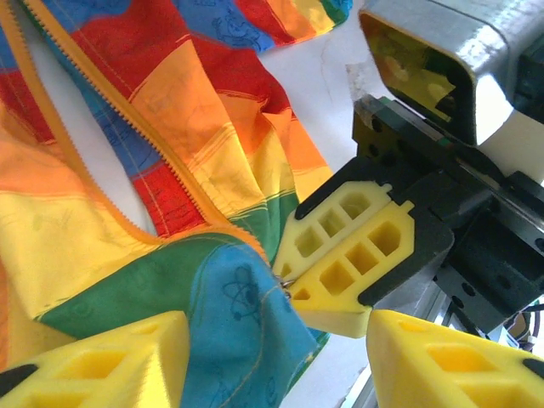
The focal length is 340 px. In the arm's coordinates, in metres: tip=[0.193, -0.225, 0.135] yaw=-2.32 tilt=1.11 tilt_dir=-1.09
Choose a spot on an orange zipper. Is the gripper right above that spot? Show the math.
Orange zipper: at (42, 19)
Going straight down, the gripper lands at: (224, 345)
Error right in the image ≈ -0.115 m
Error up in the image ≈ 0.197 m
Image right, in the arm's axes = (cos(yaw), sin(yaw)) = (cos(-2.32), sin(-2.32)) = (-0.681, -0.732)
Image up, in the arm's axes = (-sin(yaw), cos(yaw)) = (0.732, -0.681)
Move = error right × image right + error up × image up = -0.115 × (-0.681, -0.732) + 0.197 × (0.732, -0.681) = (0.223, -0.050) m
Target = tip + move = (0.193, -0.225) + (0.223, -0.050) = (0.416, -0.275) m
Distance to move = √(0.223² + (-0.050)²) = 0.229 m
Lined up (within 0.02 m)? 0.229 ≥ 0.02, so no
